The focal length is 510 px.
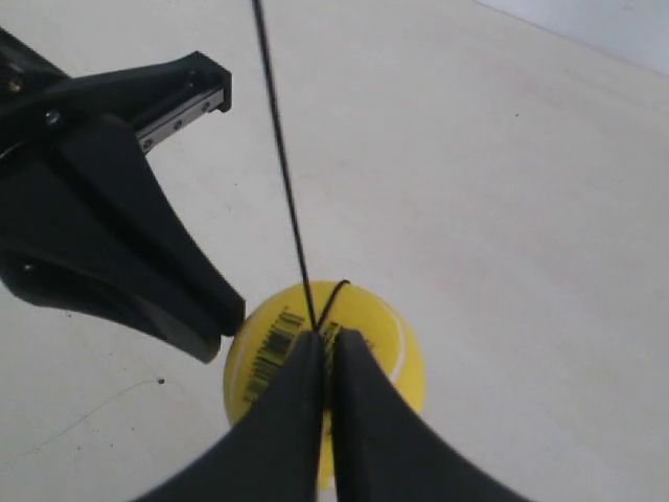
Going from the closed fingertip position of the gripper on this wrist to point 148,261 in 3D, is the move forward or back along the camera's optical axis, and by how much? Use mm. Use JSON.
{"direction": "forward", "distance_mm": 26}

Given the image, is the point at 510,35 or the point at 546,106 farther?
the point at 510,35

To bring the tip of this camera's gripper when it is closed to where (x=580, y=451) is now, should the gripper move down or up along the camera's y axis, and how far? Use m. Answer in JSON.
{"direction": "down", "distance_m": 0.078}

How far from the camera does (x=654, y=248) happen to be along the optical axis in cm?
34.4

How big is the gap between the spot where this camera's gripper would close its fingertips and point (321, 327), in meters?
0.010

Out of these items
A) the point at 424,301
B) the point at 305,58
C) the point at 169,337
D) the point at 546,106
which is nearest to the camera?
the point at 169,337

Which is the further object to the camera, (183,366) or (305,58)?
(305,58)

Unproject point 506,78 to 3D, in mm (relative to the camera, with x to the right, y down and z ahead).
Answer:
(163, -142, 487)

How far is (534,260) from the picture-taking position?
1.121 feet

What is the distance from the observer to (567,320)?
1.018 ft

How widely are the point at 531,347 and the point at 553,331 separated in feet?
0.062

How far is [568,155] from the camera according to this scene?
41.1cm

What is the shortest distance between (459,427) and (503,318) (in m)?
0.075

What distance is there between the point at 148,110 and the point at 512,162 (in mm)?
304

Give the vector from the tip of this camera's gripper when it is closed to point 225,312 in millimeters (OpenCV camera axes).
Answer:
(-31, -8, 32)

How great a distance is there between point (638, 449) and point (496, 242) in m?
0.145

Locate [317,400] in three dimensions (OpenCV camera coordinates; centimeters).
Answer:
(-0.3, 2.9, 8.9)

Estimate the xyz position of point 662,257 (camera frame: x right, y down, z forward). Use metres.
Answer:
(0.214, 0.018, 0.338)

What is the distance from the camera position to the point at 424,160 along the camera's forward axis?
0.415 meters

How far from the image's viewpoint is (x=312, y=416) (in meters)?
0.082

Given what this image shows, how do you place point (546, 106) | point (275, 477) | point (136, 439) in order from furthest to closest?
point (546, 106), point (136, 439), point (275, 477)

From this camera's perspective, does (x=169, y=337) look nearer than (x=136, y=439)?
Yes

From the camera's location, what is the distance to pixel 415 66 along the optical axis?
1.673 feet

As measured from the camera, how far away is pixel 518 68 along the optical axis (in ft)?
1.634

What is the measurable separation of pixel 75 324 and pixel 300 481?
0.308 metres

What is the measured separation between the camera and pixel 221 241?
36.6 cm
